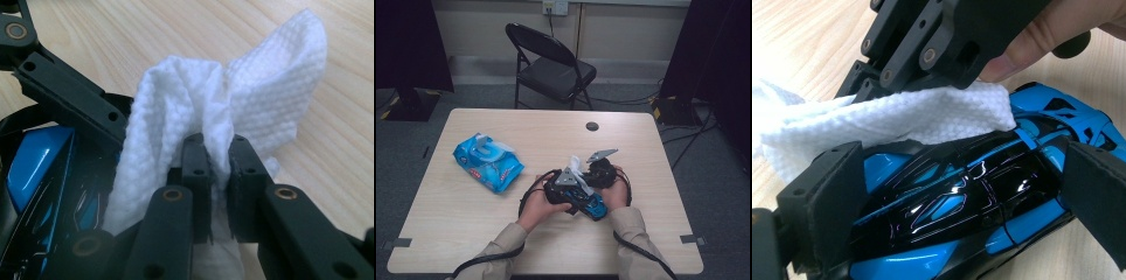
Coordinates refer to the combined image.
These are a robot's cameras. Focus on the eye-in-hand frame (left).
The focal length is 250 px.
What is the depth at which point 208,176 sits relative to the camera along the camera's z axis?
6.5 centimetres

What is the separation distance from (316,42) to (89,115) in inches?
3.19

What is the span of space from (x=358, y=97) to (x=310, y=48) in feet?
0.201

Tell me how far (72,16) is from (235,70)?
14.4 cm

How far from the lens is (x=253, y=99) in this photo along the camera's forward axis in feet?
0.292

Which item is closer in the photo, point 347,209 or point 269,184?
point 269,184

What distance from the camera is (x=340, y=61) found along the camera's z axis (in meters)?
0.139

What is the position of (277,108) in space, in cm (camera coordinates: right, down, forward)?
(3.3, -1.1, 9.1)

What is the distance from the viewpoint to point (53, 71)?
77 millimetres

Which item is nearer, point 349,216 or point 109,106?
point 109,106

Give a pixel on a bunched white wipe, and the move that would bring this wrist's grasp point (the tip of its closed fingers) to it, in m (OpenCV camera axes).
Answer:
[247, 99], offset (0.010, -0.021, -0.023)

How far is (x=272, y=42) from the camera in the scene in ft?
0.333

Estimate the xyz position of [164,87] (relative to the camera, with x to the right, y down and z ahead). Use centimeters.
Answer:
(-0.7, -1.6, 7.9)

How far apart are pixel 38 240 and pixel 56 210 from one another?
0.41 inches

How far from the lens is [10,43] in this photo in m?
0.072

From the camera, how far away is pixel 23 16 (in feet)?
0.256

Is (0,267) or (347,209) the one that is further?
(347,209)

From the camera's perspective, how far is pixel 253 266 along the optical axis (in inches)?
3.72
